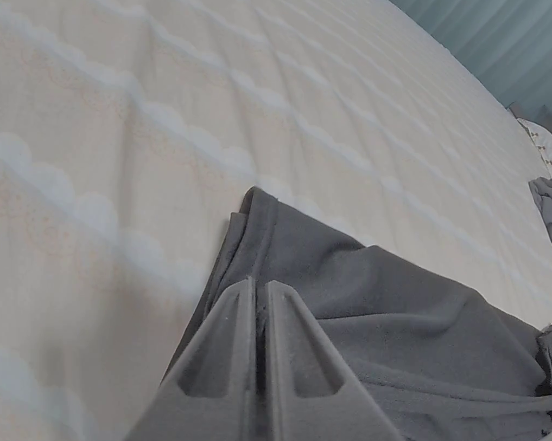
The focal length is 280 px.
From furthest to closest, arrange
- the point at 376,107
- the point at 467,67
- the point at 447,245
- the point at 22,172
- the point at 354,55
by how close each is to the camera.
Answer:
the point at 467,67
the point at 354,55
the point at 376,107
the point at 447,245
the point at 22,172

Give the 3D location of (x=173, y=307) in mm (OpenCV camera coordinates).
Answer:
(-45, 41, 125)

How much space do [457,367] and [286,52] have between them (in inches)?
12.67

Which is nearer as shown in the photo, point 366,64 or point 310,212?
point 310,212

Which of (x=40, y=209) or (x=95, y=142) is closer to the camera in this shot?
(x=40, y=209)

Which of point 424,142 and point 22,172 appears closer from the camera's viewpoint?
point 22,172

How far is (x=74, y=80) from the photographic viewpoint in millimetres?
130

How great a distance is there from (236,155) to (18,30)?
180 mm

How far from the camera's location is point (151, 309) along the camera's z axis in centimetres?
11.9

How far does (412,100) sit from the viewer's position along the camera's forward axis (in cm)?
37.3

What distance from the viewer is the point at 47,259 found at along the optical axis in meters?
0.101

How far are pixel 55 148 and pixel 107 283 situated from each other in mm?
73

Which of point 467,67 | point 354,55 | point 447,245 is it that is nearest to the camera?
point 447,245

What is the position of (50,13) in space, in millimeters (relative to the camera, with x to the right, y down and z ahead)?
(-170, -142, 132)

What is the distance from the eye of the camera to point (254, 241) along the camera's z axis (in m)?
0.146

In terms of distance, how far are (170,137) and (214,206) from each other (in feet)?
0.160

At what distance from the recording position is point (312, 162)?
8.17 inches

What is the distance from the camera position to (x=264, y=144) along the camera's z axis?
0.618 feet

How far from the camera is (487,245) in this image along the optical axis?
0.985ft

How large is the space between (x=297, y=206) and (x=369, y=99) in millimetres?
200

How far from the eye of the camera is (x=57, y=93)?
0.122 m

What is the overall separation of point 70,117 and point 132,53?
0.238 feet

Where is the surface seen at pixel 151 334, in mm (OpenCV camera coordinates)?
(-52, 51, 115)
